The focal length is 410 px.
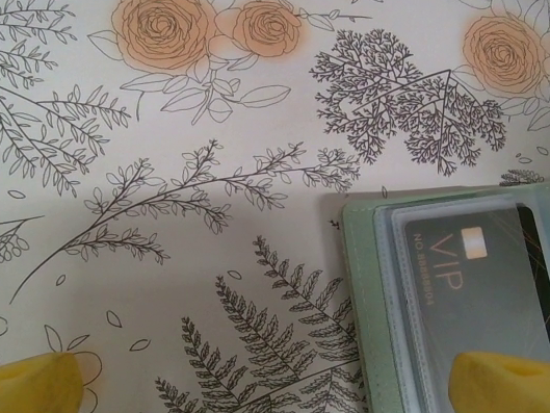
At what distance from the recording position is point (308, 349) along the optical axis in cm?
14.0

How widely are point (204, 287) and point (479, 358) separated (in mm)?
87

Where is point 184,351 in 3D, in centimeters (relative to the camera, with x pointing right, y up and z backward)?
(-3.0, -4.9, -13.4)

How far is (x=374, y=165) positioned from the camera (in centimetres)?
16.0

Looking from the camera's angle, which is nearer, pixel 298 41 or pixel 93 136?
pixel 93 136

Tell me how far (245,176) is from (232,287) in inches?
1.62

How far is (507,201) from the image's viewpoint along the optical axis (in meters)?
0.153

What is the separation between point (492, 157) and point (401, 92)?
0.046 meters

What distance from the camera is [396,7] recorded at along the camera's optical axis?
7.06 inches

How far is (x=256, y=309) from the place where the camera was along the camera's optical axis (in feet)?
0.461

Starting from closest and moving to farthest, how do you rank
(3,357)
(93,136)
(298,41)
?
1. (3,357)
2. (93,136)
3. (298,41)

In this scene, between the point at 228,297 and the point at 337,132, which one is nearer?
the point at 228,297

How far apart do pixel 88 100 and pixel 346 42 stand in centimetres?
10.5

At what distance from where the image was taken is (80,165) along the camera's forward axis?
0.144 m

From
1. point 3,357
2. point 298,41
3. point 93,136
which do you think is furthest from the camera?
point 298,41

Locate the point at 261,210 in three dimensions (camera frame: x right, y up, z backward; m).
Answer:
(-0.005, -0.002, -0.149)

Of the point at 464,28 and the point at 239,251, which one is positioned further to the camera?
the point at 464,28

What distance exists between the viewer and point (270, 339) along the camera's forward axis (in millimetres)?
139

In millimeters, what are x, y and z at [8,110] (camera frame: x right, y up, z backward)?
(-96, 34, -145)

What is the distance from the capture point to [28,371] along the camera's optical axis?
0.255 ft

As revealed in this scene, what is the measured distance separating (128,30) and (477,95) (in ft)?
0.480

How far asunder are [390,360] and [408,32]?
135 millimetres

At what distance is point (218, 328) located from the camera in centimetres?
13.7
